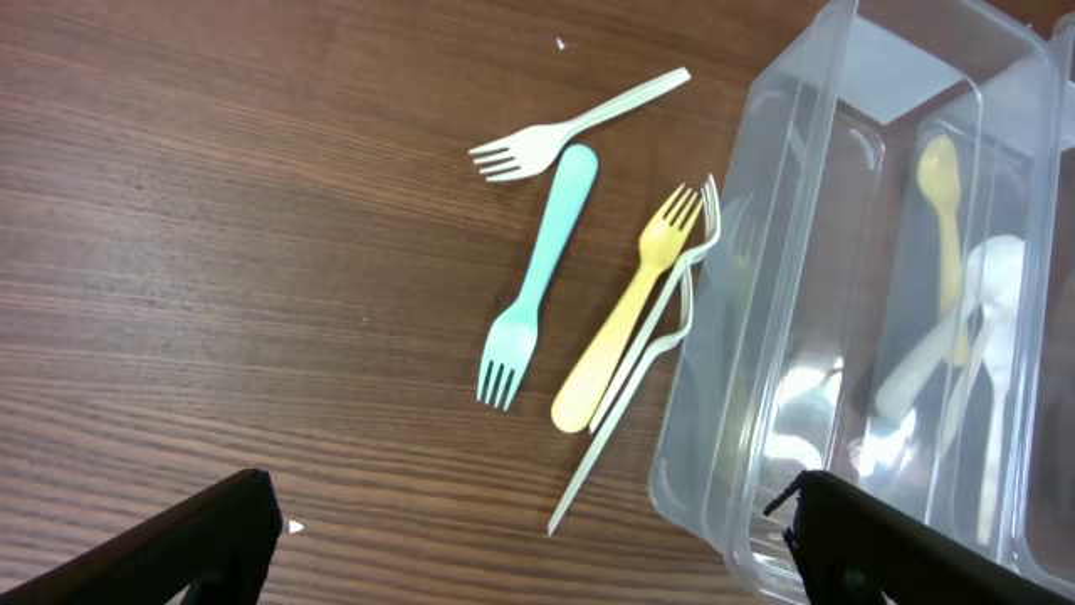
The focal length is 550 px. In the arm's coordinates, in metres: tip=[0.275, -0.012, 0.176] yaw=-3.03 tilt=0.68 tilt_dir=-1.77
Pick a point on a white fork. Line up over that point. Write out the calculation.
White fork: pixel (513, 158)
Going straight down, the gripper lands at: (445, 438)
Offset right in the picture ≈ 0.031 m
Offset up in the picture ≈ 0.154 m
Picture right, in the arm's axes = (cos(yaw), sin(yaw)) = (cos(-3.03), sin(-3.03)) = (-0.994, -0.111)
Picture up, in the arm's axes = (-sin(yaw), cos(yaw)) = (0.111, -0.994)
Move = offset right * picture right + offset up * picture up = 0.031 * (-0.994, -0.111) + 0.154 * (0.111, -0.994) = (-0.014, -0.157) m
Goal = tip + move = (0.275, -0.012) + (-0.014, -0.157) = (0.261, -0.169) m
Distance to move = sqrt((-0.014)^2 + (-0.157)^2) = 0.158 m
Lined up before the move (within 0.02 m)? 0.158 >= 0.02, so no
